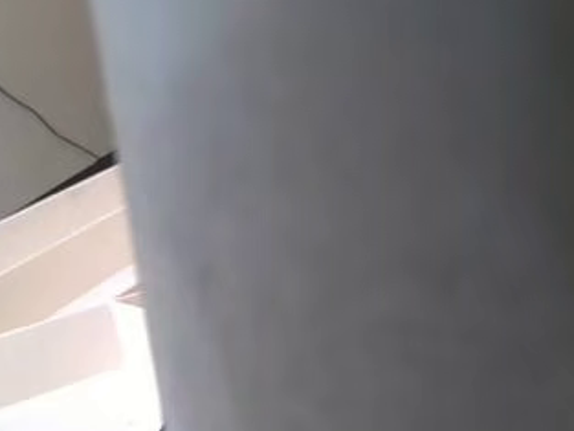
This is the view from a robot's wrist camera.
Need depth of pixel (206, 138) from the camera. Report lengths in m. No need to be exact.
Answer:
0.05m
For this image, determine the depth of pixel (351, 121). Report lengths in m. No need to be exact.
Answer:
0.05m
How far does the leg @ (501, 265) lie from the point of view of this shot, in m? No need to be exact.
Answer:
0.05m
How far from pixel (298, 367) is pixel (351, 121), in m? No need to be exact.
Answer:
0.02m
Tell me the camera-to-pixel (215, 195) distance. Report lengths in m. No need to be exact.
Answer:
0.05m
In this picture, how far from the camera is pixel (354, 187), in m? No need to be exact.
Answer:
0.05m
